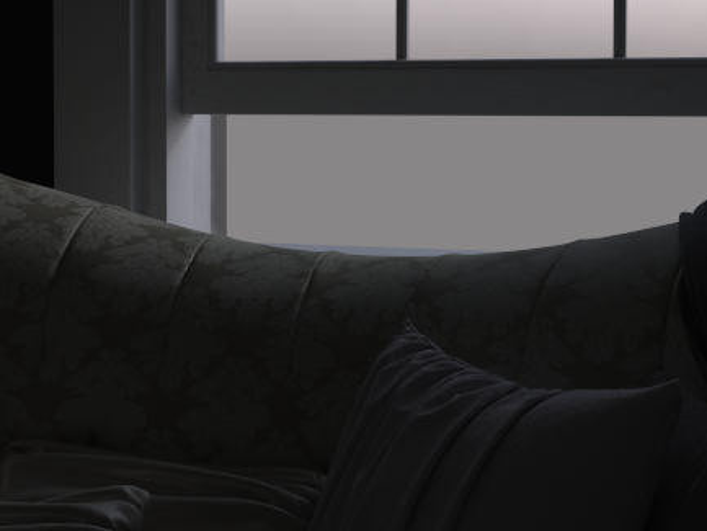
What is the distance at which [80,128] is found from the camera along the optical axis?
294cm

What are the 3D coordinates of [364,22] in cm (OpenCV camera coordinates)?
(2, -47, 277)

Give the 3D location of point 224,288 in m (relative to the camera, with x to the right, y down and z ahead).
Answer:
(-0.20, 0.03, 2.28)

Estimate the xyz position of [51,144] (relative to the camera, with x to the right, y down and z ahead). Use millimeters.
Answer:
(-630, -257, 3138)

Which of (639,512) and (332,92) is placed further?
(332,92)

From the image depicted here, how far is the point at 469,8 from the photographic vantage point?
8.79 ft

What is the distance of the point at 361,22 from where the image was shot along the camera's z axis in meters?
2.77

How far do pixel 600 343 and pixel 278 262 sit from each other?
0.59 m

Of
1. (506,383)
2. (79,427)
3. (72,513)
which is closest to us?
(506,383)

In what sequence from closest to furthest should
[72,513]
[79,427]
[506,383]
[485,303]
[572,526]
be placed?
1. [572,526]
2. [506,383]
3. [72,513]
4. [485,303]
5. [79,427]

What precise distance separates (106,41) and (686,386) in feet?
4.94

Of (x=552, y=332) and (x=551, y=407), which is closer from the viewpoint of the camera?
(x=551, y=407)

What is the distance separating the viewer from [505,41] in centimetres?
265

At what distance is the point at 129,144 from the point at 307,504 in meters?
1.11

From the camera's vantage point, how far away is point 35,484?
2.16 metres

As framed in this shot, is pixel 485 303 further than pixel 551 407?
Yes

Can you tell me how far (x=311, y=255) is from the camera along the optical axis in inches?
91.5

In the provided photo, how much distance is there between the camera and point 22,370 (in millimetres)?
2322

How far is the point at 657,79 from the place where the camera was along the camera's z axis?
251cm

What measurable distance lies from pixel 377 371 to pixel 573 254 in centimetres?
35

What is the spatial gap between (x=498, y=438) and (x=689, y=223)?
53 cm

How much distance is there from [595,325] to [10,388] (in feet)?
3.04

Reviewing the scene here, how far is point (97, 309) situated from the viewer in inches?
90.6
